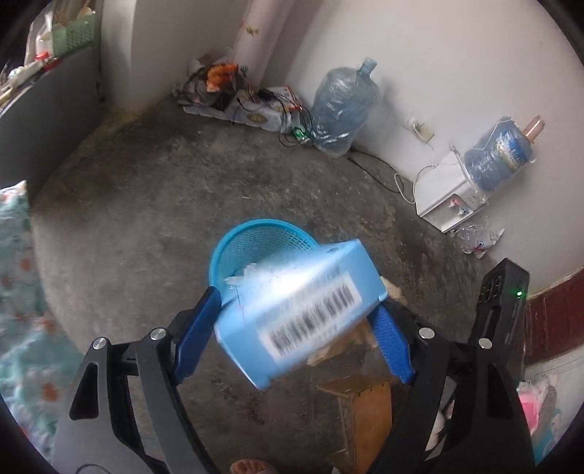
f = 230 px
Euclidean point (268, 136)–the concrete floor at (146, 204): 59.5 cm.
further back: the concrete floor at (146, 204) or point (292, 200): Point (292, 200).
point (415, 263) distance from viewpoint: 93.6 cm.
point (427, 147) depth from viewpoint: 104.1 cm.
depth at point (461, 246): 120.1 cm.
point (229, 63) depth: 73.6 cm.
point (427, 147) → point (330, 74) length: 67.8 cm.
